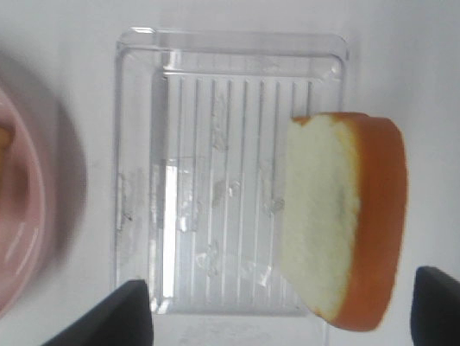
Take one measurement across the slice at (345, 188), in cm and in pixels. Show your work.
Actual size ≈ 9.7 cm
Endpoints: (339, 326), (349, 113)
Size in pixels = sqrt((349 - 339)^2 + (326 - 113)^2) = 213 px
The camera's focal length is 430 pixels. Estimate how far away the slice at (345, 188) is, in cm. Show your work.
Depth = focal length * actual size / size in pixels = 430 * 9.7 / 213 = 19.6 cm
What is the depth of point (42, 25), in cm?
29.4
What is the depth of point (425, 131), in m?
0.297
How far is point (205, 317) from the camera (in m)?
0.312
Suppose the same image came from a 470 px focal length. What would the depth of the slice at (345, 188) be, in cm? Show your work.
Depth = focal length * actual size / size in pixels = 470 * 9.7 / 213 = 21.4 cm
